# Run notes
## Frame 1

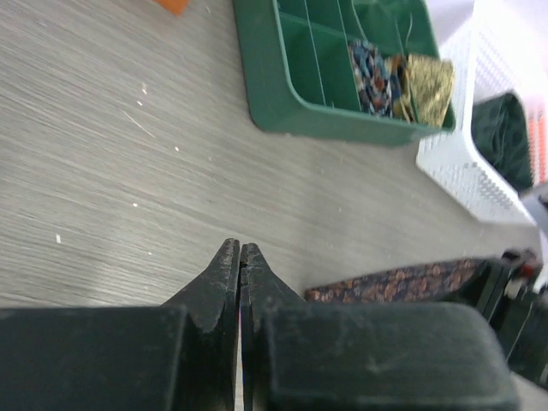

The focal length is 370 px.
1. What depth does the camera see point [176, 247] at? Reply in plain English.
I'd estimate 13.3 inches.
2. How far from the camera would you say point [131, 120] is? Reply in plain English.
It's about 13.3 inches away.
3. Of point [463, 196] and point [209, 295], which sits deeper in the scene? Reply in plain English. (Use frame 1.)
That would be point [463, 196].
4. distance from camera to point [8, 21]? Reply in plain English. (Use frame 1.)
11.5 inches.
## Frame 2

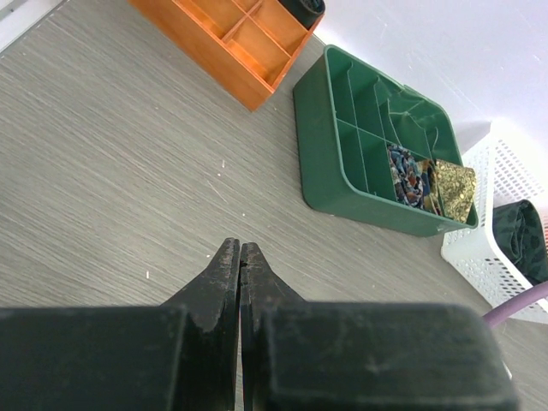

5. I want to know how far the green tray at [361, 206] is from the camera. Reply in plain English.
About 19.4 inches.
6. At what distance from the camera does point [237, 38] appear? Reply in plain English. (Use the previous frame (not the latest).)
The depth is 17.4 inches.
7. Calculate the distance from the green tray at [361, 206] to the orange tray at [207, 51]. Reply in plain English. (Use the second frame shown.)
Around 11.0 inches, point to point.
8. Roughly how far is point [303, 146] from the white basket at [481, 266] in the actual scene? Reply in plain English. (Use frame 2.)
Best guess: 14.1 inches.
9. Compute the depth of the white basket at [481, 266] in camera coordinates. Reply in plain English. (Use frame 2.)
The depth is 24.4 inches.
